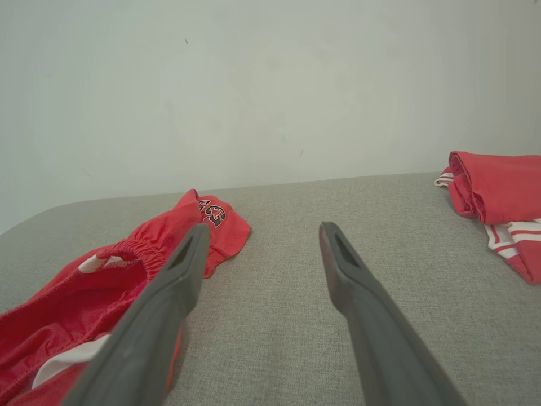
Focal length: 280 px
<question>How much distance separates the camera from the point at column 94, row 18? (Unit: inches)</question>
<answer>Maybe 22.0 in.</answer>
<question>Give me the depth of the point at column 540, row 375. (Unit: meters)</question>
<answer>Close to 0.140 m.</answer>
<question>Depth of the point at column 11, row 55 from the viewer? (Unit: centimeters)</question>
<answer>63.6 cm or so.</answer>
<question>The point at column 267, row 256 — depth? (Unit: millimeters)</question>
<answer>274 mm.</answer>
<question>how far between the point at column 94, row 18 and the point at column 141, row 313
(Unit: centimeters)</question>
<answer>Estimated: 69.9 cm.</answer>
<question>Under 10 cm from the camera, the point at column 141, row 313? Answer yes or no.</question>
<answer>yes</answer>
